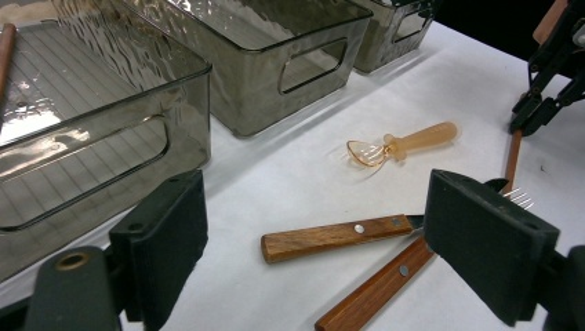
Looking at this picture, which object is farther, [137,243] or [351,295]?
[351,295]

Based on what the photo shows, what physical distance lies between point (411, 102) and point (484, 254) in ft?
0.91

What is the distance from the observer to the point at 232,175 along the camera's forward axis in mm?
215

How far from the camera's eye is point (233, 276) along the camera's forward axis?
16.7cm

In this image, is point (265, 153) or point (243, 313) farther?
point (265, 153)

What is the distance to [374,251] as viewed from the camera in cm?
19.3

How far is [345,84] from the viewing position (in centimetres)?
31.8

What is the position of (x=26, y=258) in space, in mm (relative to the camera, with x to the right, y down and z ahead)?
(-131, 46, 147)

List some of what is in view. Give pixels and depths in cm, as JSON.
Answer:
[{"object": "amber translucent spoon", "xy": [400, 145], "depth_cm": 25.7}]

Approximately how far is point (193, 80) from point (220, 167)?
75mm

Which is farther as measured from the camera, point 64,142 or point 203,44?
point 203,44

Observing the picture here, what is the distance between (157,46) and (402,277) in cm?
21.1

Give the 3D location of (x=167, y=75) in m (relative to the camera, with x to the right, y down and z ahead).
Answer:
(-0.086, -0.062, 0.205)

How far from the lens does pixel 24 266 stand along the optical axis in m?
0.15

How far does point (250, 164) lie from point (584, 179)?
316 mm

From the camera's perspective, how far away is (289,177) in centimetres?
22.4

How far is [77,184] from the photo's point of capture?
0.18 meters

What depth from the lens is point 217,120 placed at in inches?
9.89
